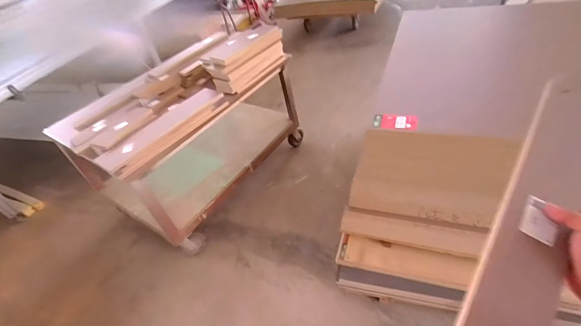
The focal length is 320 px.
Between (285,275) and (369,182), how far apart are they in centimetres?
74.4

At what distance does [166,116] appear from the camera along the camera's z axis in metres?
1.605

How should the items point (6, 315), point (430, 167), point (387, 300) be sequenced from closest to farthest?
point (430, 167) < point (387, 300) < point (6, 315)

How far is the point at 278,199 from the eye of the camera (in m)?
2.116

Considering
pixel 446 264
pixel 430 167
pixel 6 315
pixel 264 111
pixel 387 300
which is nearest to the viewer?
pixel 430 167

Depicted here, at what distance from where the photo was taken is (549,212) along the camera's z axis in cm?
43.1

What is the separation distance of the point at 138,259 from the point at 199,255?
1.265 ft

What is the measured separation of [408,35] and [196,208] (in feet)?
5.238

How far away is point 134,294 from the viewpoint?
187.6cm

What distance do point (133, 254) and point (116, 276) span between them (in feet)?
0.498

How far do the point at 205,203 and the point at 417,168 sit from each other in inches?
51.29

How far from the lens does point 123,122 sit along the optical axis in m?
1.612

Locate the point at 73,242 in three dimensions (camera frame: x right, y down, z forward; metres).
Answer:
(-1.487, 0.545, 2.203)

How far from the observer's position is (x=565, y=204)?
1.161 m

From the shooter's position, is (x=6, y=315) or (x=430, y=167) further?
(x=6, y=315)

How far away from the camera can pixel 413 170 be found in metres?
1.240

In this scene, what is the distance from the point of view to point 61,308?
1851 millimetres

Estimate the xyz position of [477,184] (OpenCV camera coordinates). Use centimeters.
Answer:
(64.7, 7.6, 111.3)

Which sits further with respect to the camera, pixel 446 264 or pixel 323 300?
pixel 323 300

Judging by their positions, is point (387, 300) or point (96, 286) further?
point (96, 286)

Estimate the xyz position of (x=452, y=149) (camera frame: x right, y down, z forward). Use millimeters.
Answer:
(531, -45, 1052)

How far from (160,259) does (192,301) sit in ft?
1.374

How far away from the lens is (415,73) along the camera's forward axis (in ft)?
6.109
